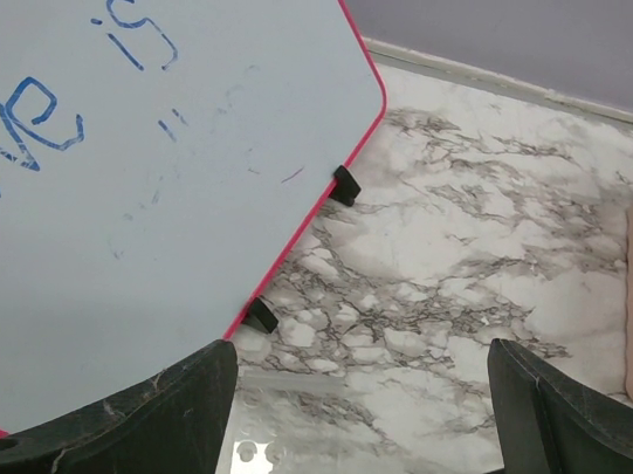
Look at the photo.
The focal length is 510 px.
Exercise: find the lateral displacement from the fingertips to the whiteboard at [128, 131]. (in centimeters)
Left: 15.4 cm.
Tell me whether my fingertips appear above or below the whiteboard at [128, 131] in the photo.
Below.
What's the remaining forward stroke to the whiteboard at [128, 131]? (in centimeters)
About 19.4 cm.
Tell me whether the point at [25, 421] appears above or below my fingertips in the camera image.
Below.
